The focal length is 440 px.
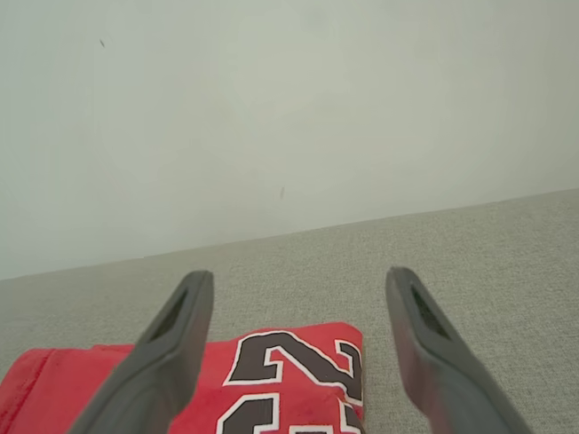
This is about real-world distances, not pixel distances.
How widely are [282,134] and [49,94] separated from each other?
1.106 feet

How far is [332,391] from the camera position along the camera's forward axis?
0.684ft

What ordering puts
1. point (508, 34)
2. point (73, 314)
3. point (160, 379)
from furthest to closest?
point (508, 34) > point (73, 314) > point (160, 379)

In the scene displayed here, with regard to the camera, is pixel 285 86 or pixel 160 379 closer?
pixel 160 379

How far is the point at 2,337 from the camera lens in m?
0.41

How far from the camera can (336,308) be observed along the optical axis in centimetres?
32.3

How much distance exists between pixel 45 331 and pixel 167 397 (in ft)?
1.24

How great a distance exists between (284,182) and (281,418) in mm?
460

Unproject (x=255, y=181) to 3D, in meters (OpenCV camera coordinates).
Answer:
(-0.049, -0.051, 0.643)

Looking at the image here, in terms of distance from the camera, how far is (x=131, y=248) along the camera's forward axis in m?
0.72

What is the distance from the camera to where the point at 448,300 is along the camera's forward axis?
302 millimetres

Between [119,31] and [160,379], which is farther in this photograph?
[119,31]

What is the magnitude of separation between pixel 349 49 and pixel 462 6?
140 mm

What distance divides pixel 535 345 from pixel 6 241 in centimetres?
80.9

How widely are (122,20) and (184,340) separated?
1.963 feet

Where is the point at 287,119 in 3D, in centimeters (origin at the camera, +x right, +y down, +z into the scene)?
(-0.3, -13.2, 59.9)

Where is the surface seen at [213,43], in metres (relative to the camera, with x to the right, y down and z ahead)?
(-0.097, -0.223, 0.573)

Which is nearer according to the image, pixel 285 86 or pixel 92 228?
pixel 285 86

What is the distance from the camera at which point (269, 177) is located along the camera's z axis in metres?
0.64

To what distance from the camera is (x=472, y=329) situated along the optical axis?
0.27 meters

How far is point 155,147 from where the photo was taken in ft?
2.12

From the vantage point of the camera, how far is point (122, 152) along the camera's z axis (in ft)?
2.15

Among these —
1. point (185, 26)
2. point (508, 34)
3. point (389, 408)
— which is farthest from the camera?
point (185, 26)
